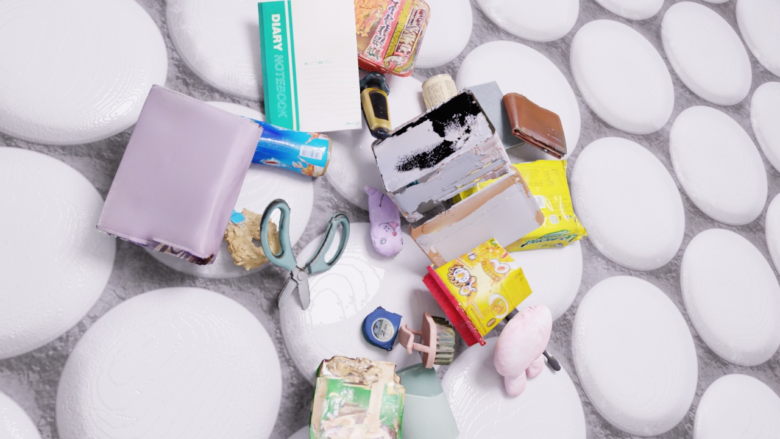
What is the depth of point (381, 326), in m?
0.809
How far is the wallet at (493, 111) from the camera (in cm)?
99.9
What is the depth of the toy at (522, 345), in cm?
84.3
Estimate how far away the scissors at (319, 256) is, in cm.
79.7
